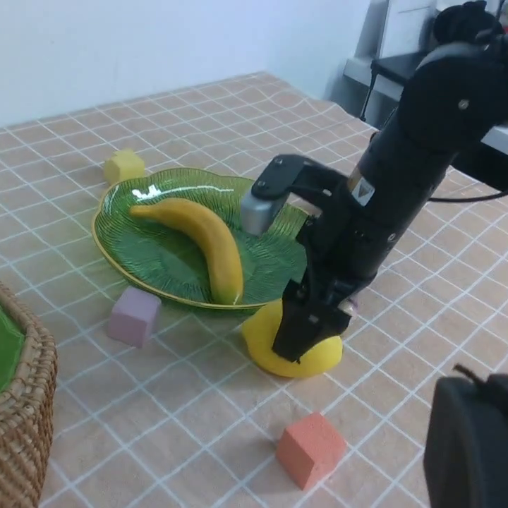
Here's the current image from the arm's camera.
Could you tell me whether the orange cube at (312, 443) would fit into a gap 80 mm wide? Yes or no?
Yes.

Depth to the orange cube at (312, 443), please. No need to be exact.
480 mm.

